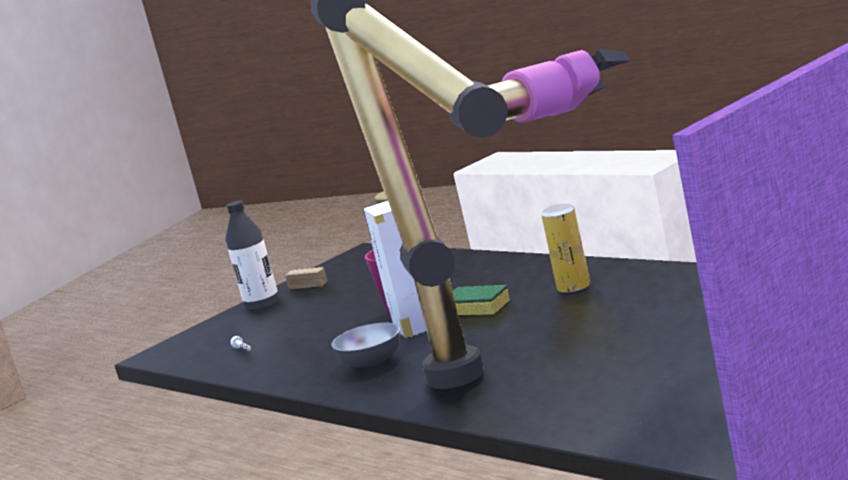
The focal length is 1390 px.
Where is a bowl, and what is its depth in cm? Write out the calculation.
Location: (367, 344)
Opposite edges: (336, 354), (399, 338)
Apparent size = sqrt((399 - 336)^2 + (354 - 338)^2) = 65 px
Real size ≈ 9.5 cm
Depth = focal length * real size / apparent size = 1390 * 9.5 / 65 = 203.2 cm
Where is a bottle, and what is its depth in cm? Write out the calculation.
Location: (249, 259)
Opposite edges: (234, 202), (262, 306)
Apparent size = sqrt((262 - 234)^2 + (306 - 202)^2) = 108 px
Real size ≈ 19.3 cm
Depth = focal length * real size / apparent size = 1390 * 19.3 / 108 = 248.4 cm
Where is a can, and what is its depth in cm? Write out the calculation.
Location: (565, 248)
Opposite edges: (556, 204), (575, 292)
Apparent size = sqrt((575 - 556)^2 + (292 - 204)^2) = 90 px
Real size ≈ 14.0 cm
Depth = focal length * real size / apparent size = 1390 * 14.0 / 90 = 216.2 cm
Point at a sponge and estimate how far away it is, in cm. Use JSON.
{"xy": [480, 299], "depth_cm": 214.8}
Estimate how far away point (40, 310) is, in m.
6.109
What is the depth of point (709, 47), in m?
5.718
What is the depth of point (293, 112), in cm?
682.8
